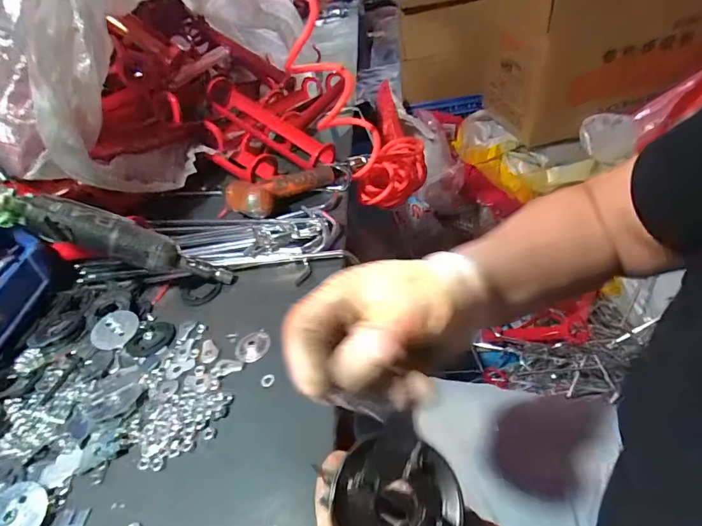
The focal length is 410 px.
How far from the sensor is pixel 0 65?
1.608ft

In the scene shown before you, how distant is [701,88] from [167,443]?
1040 mm

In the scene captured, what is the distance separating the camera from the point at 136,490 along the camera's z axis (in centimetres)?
31.1

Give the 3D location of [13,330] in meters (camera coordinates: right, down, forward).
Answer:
(-0.353, 0.070, 0.433)

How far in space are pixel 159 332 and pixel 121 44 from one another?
0.426 m

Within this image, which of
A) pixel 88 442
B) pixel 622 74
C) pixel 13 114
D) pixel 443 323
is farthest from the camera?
pixel 622 74

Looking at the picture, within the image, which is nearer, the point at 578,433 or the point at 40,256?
the point at 578,433

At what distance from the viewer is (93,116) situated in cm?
50.3

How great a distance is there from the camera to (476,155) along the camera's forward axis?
92.0 centimetres

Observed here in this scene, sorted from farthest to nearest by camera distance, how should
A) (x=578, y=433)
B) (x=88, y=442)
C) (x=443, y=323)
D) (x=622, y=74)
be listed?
(x=622, y=74)
(x=578, y=433)
(x=88, y=442)
(x=443, y=323)

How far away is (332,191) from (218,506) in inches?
15.73

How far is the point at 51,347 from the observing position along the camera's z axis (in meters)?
0.428

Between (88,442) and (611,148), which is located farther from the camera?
(611,148)

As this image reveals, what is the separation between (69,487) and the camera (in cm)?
32.3

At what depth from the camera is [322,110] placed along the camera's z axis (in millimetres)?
740

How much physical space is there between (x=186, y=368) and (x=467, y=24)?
1068 millimetres

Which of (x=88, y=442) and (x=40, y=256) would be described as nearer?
(x=88, y=442)

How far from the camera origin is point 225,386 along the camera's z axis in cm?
36.6

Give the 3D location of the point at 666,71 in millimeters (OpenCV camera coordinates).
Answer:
(655, -397, 858)

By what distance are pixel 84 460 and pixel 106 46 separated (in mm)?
465

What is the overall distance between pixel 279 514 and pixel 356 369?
15.8 centimetres

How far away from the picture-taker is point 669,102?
0.789 metres

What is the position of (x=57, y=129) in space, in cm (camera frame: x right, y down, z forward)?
(-32.8, -14.9, 46.2)
